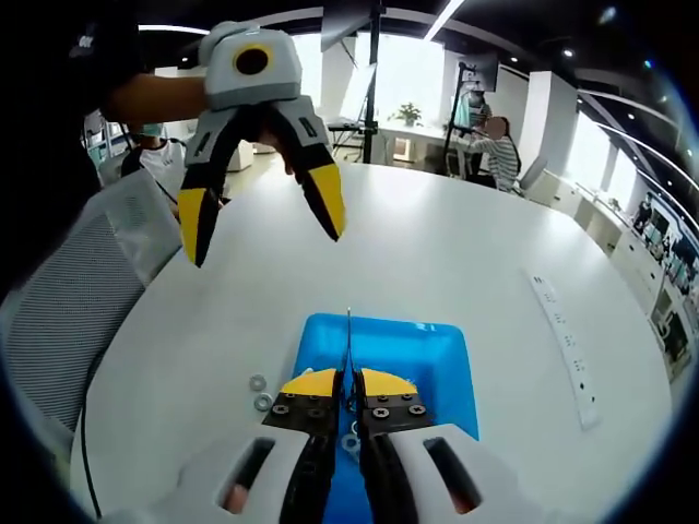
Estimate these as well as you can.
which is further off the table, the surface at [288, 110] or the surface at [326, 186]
The surface at [288, 110].

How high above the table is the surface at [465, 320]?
Around 0.0 cm.

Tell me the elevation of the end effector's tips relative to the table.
Around 6.3 cm.

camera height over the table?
Around 19.1 cm.

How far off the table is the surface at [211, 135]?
Around 17.7 cm.

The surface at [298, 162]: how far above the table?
Around 15.2 cm.

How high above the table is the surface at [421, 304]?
Around 0.0 cm.

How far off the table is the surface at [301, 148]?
Around 16.0 cm.

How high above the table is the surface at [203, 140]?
Around 17.5 cm.

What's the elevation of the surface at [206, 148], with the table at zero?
Around 16.9 cm.

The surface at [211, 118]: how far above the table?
Around 19.0 cm.

